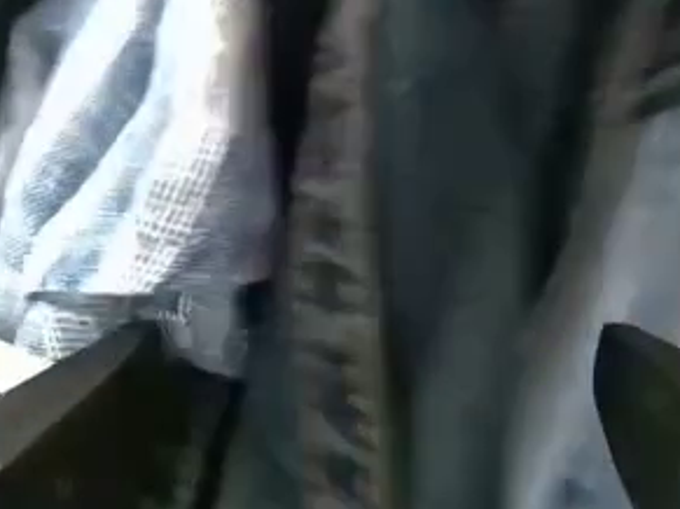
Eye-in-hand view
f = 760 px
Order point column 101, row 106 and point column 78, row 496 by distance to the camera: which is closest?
point column 78, row 496
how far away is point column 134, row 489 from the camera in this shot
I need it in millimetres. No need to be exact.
97
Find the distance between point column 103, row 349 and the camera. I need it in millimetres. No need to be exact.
91
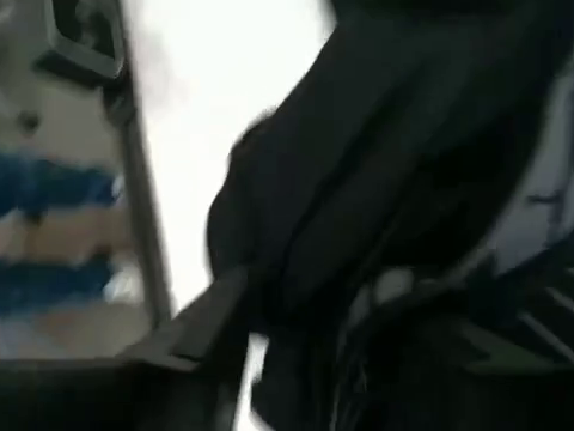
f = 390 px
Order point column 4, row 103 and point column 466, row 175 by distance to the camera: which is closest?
point column 466, row 175
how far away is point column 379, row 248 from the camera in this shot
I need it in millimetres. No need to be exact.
95
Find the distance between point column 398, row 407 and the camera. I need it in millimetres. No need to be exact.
83
